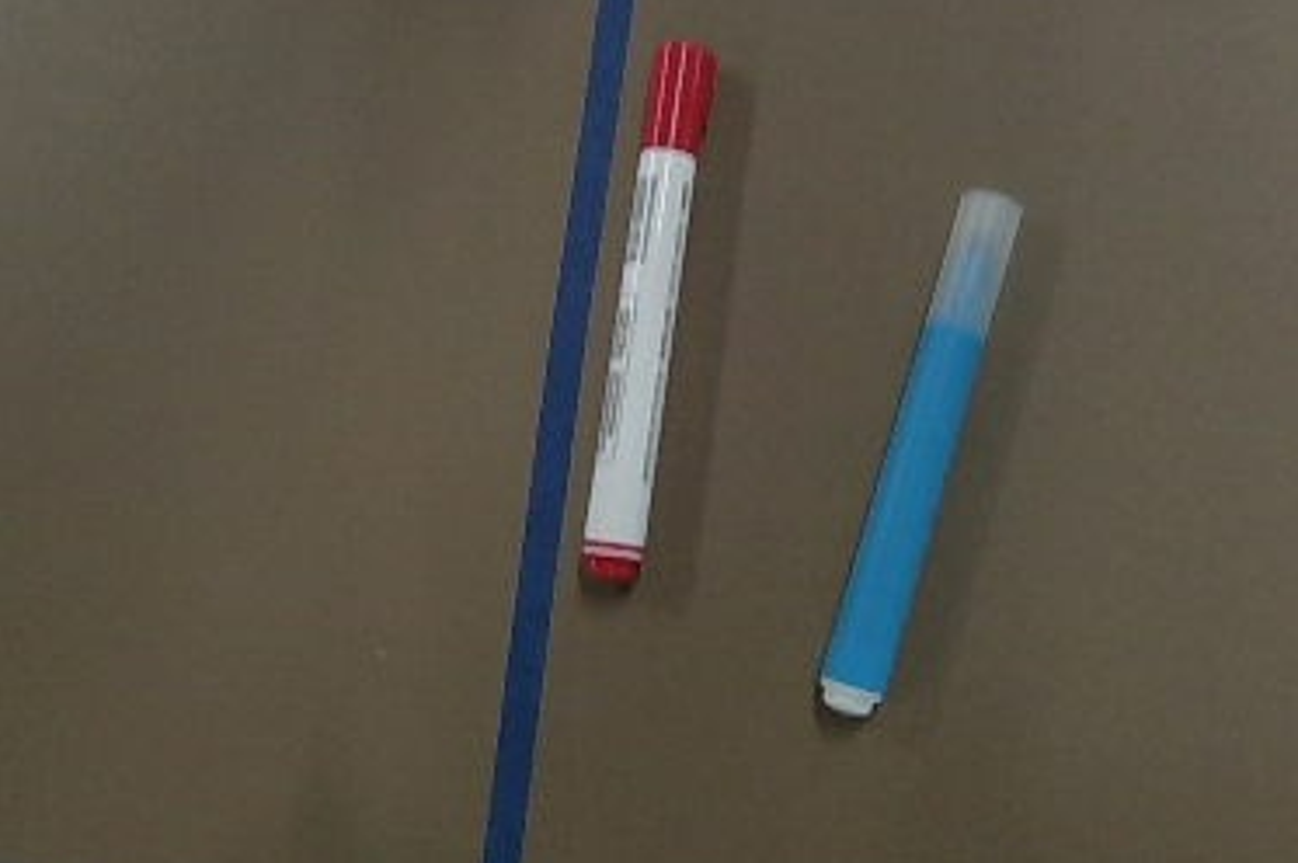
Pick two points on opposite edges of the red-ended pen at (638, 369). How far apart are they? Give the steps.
True size ≈ 14.0 cm
Edges: (606, 583), (688, 43)
Size in pixels = √((688 − 606)² + (583 − 43)²) = 546 px
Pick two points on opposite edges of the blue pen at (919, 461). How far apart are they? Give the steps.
True size ≈ 13.0 cm
Edges: (844, 715), (997, 198)
Size in pixels = √((997 − 844)² + (715 − 198)²) = 539 px
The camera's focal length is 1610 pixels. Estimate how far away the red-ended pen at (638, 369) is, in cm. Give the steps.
Distance from the camera = focal length × true size / size in pixels = 1610 × 14.0 / 546 = 41.3 cm
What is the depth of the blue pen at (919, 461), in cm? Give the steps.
Distance from the camera = focal length × true size / size in pixels = 1610 × 13.0 / 539 = 38.8 cm
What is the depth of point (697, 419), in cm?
40.7
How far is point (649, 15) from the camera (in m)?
0.427
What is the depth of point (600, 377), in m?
0.416
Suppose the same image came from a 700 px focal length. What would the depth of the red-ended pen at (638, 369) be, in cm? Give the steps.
Distance from the camera = focal length × true size / size in pixels = 700 × 14.0 / 546 = 17.9 cm
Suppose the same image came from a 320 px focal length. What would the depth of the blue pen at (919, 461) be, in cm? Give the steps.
Distance from the camera = focal length × true size / size in pixels = 320 × 13.0 / 539 = 7.7 cm
